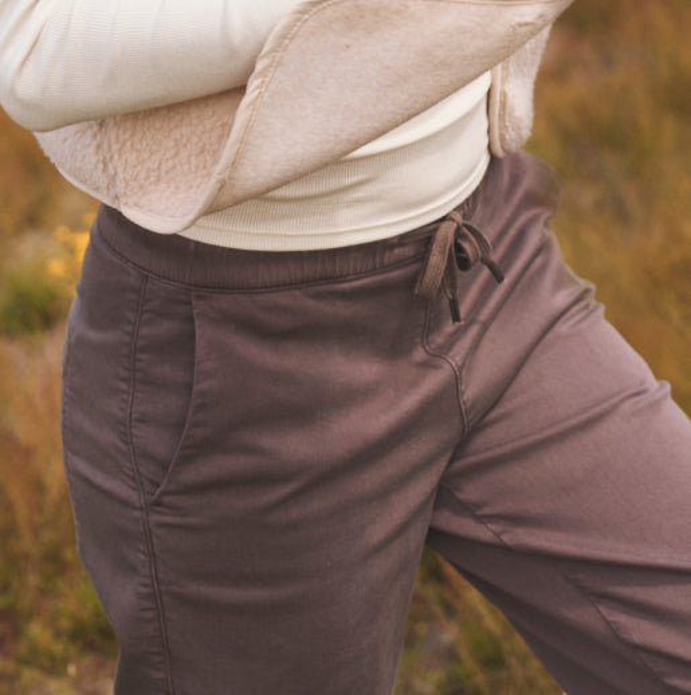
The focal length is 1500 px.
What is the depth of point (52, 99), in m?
1.02
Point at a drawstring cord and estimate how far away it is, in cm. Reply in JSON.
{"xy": [454, 260], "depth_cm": 114.1}
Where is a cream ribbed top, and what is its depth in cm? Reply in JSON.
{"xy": [369, 185], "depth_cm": 109.5}
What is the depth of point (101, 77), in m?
1.00
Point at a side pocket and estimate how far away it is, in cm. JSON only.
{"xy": [160, 384], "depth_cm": 115.1}
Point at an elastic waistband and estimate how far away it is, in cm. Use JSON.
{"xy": [289, 262], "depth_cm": 110.5}
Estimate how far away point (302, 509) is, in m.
1.16
